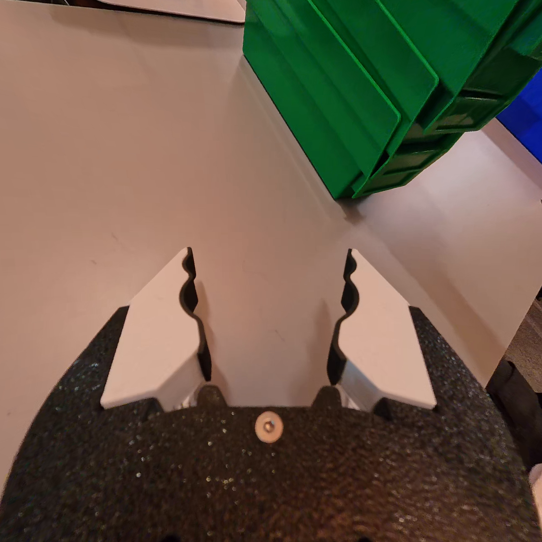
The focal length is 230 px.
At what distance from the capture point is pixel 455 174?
0.382m

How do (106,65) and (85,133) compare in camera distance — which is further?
(106,65)

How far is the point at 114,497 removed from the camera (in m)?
0.041

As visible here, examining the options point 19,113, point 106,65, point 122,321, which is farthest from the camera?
point 106,65

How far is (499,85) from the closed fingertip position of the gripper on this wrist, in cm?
20.0

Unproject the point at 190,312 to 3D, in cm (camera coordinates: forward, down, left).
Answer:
(9.7, 1.8, 3.4)

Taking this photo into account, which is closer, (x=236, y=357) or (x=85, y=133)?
(x=236, y=357)

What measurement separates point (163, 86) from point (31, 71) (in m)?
0.111

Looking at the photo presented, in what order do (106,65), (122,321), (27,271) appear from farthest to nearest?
(106,65) > (27,271) > (122,321)

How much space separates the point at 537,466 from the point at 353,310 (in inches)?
13.61

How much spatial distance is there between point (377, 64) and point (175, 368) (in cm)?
24.7

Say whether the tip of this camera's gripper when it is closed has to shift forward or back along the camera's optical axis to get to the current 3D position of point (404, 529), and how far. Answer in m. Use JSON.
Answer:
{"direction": "back", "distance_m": 0.115}

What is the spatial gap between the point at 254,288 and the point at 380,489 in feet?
0.513

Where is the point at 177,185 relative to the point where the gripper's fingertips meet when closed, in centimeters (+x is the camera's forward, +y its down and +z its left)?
(5.5, -6.3, 8.5)

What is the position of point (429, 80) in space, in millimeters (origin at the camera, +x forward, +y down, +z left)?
(152, -127, -105)

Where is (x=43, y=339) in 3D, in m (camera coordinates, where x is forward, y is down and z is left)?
(0.137, 0.041, 0.137)

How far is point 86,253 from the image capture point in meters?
0.162

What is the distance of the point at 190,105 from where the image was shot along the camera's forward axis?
253 millimetres

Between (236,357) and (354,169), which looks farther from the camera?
(354,169)

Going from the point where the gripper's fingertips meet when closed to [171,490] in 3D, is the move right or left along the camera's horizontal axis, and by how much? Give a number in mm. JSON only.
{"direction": "left", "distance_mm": 18}

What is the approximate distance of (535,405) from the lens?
295mm

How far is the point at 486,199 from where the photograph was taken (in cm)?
38.2

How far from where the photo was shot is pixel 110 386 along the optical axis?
6.1 centimetres

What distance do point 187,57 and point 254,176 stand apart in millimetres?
191

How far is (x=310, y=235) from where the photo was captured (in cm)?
23.4

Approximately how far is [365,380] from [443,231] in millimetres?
330

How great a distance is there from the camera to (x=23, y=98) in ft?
0.634
